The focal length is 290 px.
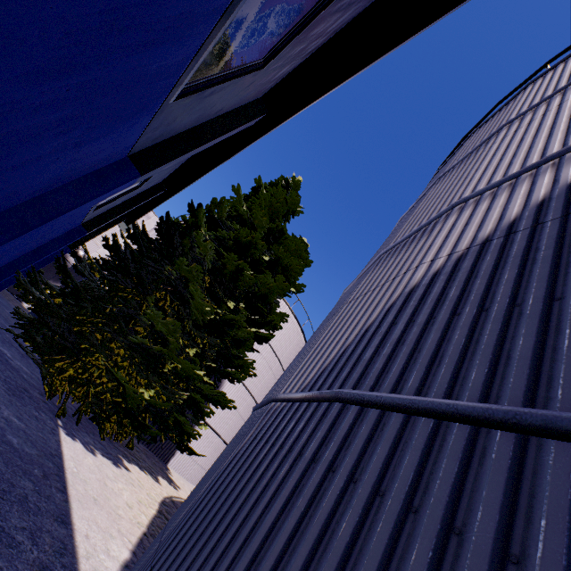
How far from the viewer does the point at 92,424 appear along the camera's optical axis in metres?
10.1

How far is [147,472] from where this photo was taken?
10.7 meters

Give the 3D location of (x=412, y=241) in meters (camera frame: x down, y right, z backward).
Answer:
(-0.64, 1.84, -4.14)

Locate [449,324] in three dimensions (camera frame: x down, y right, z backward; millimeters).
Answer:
(274, 1155, -2014)

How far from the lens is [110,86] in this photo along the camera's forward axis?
3.31m

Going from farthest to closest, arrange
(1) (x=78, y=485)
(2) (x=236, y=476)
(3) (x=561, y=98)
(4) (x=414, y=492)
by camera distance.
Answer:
(1) (x=78, y=485), (3) (x=561, y=98), (2) (x=236, y=476), (4) (x=414, y=492)

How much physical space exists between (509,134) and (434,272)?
12.6ft

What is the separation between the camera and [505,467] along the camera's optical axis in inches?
44.1

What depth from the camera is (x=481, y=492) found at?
3.64 feet

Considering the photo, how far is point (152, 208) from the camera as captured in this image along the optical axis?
20.2 meters

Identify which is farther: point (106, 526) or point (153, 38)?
point (106, 526)

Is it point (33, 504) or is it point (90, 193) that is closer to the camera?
point (33, 504)

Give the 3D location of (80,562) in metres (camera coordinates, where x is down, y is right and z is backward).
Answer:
(3.63, -2.68, -3.74)

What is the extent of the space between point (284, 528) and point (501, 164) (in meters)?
4.74

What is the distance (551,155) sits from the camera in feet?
9.62

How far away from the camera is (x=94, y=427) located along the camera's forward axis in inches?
390

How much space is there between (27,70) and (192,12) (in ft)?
5.33

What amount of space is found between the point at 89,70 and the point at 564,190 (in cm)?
445

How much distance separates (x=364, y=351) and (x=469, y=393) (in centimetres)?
106

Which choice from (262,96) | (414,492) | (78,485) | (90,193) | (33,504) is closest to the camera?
(414,492)

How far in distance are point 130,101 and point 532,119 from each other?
6.09 m

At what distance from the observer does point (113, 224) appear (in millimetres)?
24000

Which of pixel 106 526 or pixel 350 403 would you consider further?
pixel 106 526
